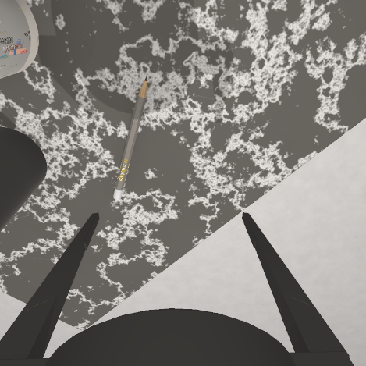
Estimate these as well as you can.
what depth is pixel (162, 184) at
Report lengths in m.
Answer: It's roughly 0.301 m from the lens.
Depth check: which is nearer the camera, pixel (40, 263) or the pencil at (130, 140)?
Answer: The pencil at (130, 140).
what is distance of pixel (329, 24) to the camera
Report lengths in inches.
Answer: Pixel (329, 24) sits about 9.1 in away.
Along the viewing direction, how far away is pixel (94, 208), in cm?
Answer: 31.4 cm from the camera.
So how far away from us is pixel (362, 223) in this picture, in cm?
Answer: About 130.4 cm.
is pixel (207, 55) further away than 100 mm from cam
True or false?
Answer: True.
